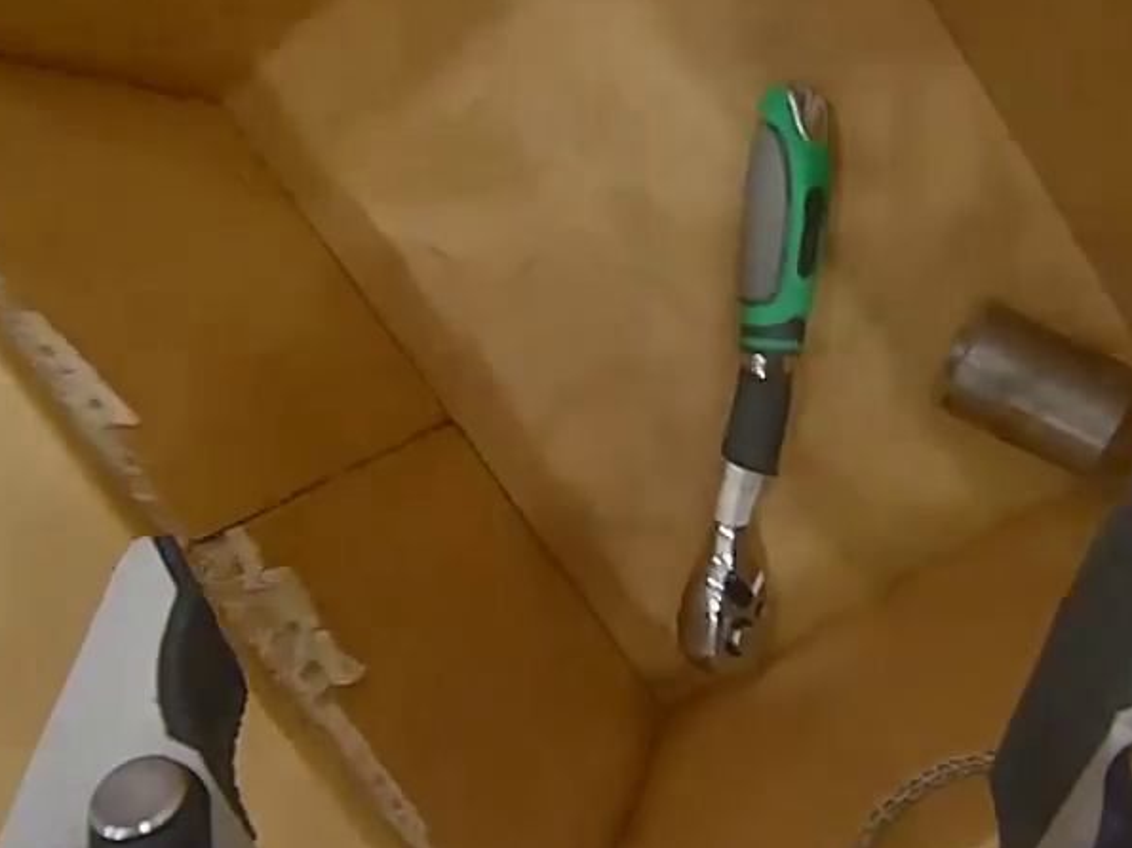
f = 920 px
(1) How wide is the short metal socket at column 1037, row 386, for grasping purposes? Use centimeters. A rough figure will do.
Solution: about 4 centimeters
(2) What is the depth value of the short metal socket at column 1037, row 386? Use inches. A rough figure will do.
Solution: about 11 inches
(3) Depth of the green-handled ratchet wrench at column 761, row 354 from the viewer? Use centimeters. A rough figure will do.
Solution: about 31 centimeters
